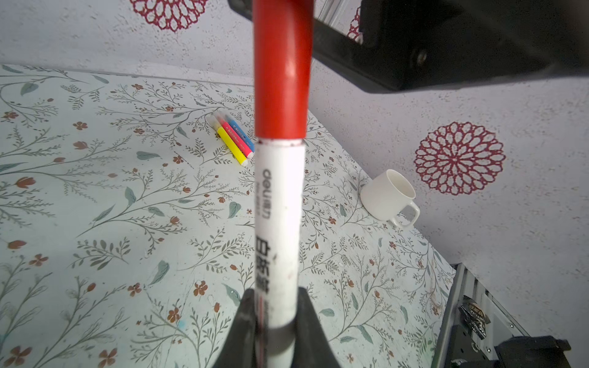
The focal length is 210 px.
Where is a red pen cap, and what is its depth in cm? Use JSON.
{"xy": [283, 18], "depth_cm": 4.7}
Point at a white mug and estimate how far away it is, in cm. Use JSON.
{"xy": [387, 194], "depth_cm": 46.2}
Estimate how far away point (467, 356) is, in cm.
35.7
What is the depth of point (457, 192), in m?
0.526
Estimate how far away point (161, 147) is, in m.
0.354
